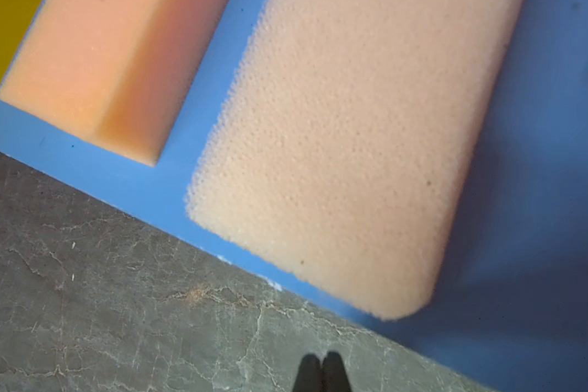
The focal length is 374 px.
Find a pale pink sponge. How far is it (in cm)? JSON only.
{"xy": [364, 89], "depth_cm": 9.5}
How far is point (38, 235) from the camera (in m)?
0.39
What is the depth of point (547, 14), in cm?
11.0
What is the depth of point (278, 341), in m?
0.26
